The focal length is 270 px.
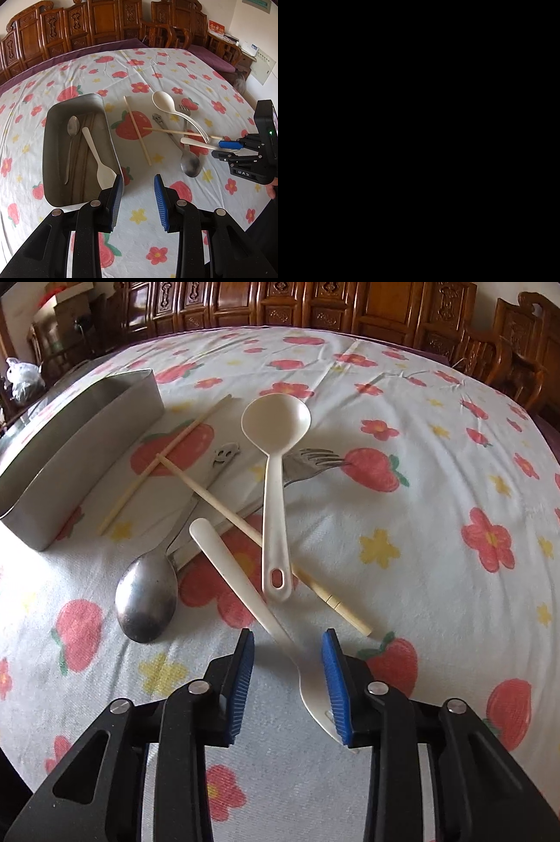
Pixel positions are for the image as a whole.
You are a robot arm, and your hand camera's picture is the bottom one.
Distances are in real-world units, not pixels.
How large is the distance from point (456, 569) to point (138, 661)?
197 mm

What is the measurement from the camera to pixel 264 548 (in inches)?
5.33

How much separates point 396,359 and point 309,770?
21.90 inches

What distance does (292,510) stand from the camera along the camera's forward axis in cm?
16.5

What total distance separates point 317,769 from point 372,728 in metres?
0.06

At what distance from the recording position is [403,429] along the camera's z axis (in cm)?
21.4

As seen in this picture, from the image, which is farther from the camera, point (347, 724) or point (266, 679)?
point (266, 679)

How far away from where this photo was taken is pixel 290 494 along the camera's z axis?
172mm

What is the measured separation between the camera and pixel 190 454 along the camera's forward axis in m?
0.20

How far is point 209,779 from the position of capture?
9.4 cm

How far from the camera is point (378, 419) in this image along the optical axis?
0.22 metres

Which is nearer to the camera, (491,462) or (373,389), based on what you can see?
(491,462)

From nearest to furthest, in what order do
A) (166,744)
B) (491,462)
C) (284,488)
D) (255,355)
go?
(166,744), (284,488), (491,462), (255,355)

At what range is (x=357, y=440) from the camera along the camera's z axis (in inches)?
7.93

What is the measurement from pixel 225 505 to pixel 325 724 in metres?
0.14

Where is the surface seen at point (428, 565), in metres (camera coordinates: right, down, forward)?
(0.091, 0.002, 0.145)

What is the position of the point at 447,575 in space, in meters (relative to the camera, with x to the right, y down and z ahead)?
(0.103, 0.008, 0.141)
